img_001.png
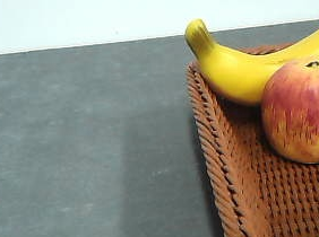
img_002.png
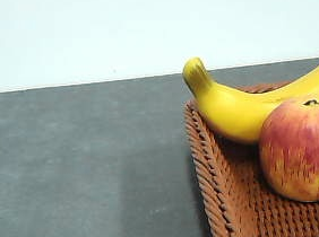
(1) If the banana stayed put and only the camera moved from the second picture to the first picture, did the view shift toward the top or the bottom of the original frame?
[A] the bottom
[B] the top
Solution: A
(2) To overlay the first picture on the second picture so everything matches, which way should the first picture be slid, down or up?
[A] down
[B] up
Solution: A
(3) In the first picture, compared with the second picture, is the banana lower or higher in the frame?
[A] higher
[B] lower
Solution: A
